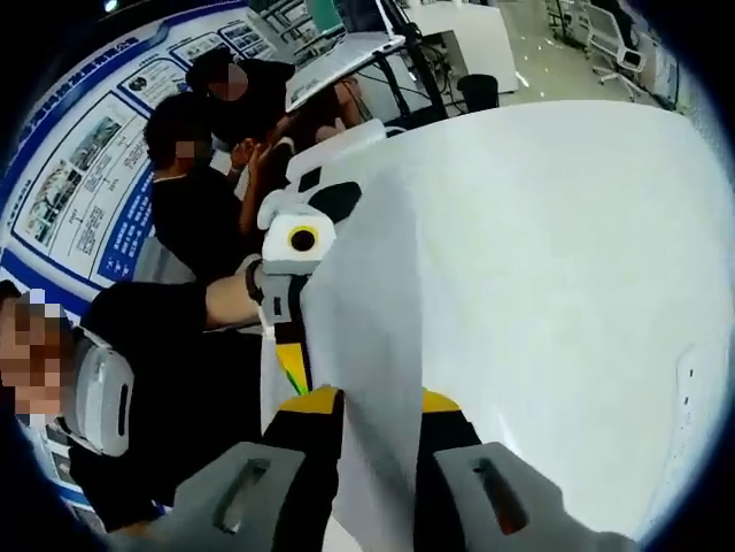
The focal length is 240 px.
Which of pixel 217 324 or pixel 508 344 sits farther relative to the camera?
pixel 217 324

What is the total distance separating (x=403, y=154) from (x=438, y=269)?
20.9 centimetres

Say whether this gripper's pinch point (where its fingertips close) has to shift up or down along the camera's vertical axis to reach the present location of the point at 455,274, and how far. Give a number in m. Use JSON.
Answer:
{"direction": "up", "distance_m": 0.061}

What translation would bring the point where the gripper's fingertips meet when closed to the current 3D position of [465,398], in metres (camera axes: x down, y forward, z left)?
(0.058, 0.069, -0.081)

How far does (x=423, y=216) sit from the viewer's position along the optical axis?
289 mm

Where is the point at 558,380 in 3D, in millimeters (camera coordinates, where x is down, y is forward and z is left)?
(94, 158, -177)

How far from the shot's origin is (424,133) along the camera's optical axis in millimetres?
344

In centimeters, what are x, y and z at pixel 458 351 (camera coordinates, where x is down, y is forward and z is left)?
(7.0, 21.7, -8.8)

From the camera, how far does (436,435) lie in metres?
0.067

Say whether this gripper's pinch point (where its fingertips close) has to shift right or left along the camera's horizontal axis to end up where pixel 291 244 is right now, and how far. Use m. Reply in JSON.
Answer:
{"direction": "left", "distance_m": 0.080}

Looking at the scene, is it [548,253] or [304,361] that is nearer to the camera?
[304,361]

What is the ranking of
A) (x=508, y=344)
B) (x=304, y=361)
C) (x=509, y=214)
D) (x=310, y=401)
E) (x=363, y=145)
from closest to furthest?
(x=310, y=401) < (x=304, y=361) < (x=508, y=344) < (x=509, y=214) < (x=363, y=145)

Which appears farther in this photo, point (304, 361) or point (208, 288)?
point (208, 288)

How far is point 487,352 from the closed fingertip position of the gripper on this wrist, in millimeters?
128

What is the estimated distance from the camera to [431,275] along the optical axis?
0.258 m

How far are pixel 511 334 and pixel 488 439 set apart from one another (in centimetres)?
10.5

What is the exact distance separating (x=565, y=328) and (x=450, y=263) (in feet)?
0.470

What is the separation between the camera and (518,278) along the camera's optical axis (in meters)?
0.211

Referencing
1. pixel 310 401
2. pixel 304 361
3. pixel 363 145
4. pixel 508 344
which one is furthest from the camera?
pixel 363 145

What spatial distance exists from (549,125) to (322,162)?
1.394 feet

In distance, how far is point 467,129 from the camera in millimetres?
306

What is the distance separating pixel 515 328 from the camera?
0.198 metres

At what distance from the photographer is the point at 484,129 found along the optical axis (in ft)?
0.960

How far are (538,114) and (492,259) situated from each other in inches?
11.55

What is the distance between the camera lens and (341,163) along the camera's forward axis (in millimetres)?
408

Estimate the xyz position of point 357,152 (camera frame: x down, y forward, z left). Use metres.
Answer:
(-0.233, 0.401, 0.020)

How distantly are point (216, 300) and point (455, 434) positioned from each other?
17.74 inches
